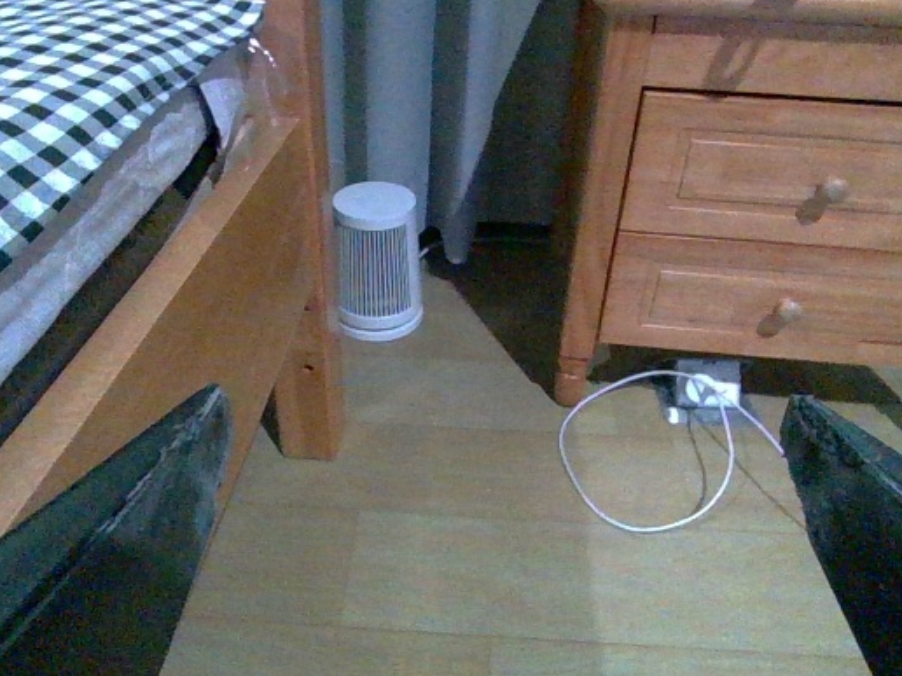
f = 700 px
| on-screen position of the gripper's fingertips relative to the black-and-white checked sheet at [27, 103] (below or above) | Below. |
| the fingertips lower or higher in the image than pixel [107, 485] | Higher. |
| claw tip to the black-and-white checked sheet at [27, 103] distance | 0.26 meters. |
